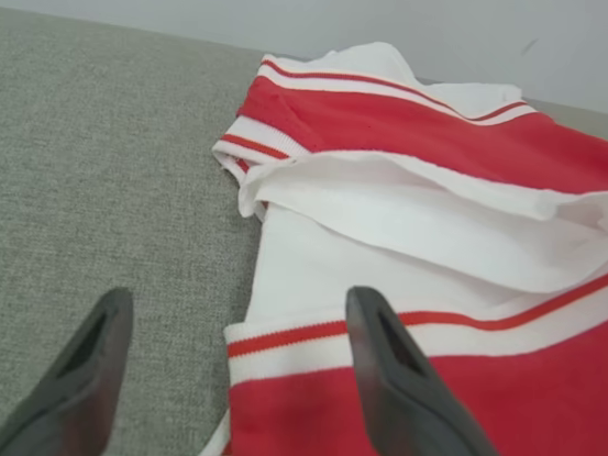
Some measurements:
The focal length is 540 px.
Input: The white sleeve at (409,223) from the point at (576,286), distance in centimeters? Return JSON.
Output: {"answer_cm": 5.6}
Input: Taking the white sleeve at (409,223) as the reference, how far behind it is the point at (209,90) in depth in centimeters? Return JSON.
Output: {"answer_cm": 8.5}
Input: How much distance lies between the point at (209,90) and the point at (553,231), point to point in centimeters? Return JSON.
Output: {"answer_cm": 17.1}
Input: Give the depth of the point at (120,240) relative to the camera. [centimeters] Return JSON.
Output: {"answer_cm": 16.7}
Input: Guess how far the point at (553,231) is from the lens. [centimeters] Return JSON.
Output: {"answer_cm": 18.9}
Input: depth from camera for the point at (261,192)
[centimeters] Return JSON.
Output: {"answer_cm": 19.0}
